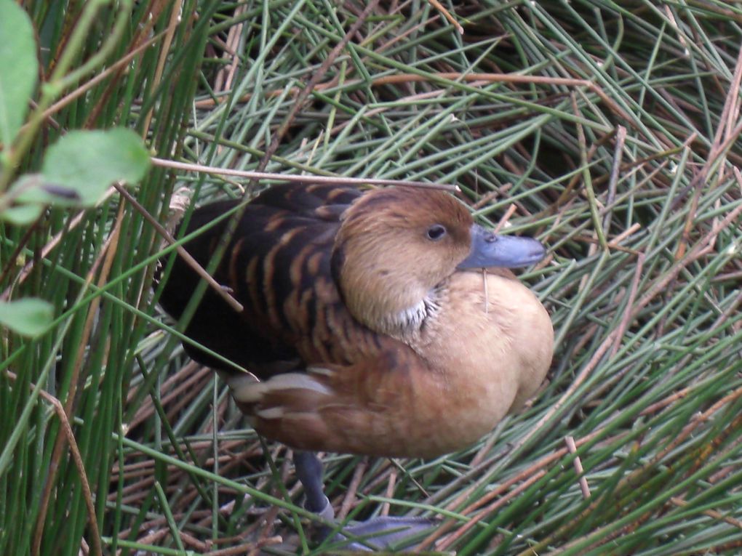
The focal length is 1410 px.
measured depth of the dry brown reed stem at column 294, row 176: 32.4 inches
